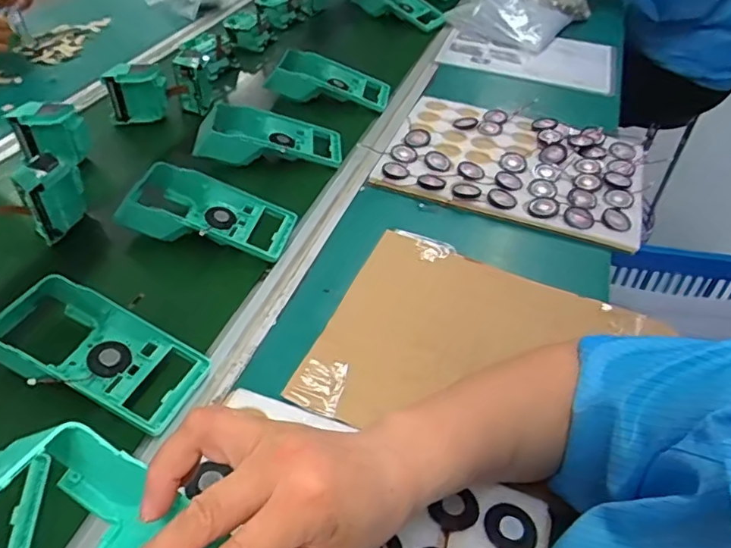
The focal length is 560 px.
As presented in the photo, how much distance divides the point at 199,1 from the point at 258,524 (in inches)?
45.73

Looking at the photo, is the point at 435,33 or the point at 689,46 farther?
the point at 689,46

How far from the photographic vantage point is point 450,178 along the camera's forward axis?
0.73 metres

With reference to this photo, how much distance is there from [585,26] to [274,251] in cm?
95.2

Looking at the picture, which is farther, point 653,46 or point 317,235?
point 653,46

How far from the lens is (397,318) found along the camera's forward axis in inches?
21.55

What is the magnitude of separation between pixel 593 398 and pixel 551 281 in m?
0.38

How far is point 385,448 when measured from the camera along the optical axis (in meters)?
0.29

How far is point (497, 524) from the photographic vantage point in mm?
376

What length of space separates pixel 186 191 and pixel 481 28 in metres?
0.75

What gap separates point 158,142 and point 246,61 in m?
0.25

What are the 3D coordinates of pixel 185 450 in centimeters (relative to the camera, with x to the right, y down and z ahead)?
(-7.9, 7.8, 24.6)

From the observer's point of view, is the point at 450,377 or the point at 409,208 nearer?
the point at 450,377

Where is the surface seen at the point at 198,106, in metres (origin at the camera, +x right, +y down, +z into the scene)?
(-0.259, -0.260, 0.873)

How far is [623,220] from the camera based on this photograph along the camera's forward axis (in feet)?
2.26

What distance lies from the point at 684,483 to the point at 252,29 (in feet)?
3.42

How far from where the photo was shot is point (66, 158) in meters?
0.73

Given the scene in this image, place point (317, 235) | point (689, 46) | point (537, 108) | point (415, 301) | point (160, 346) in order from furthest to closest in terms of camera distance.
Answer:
point (689, 46), point (537, 108), point (317, 235), point (415, 301), point (160, 346)

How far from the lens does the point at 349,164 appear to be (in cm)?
77.9

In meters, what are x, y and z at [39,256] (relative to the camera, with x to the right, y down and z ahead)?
(-0.363, -0.019, 0.621)

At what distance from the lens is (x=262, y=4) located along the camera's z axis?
3.787 feet

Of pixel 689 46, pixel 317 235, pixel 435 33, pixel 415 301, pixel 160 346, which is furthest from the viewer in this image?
pixel 689 46

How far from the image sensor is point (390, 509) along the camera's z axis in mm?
259
